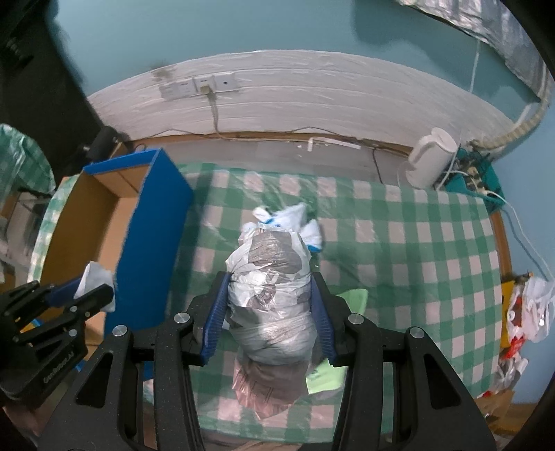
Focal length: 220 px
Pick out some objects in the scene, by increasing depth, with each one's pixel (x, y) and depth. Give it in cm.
- white plastic bag: [285, 341]; 9.7 cm
- blue cardboard box: [126, 214]; 35.6 cm
- white electric kettle: [430, 155]; 57.7 cm
- white power outlet: [200, 81]; 66.1 cm
- white power outlet: [224, 82]; 66.2 cm
- white power outlet: [186, 87]; 68.7 cm
- white power outlet: [170, 91]; 70.0 cm

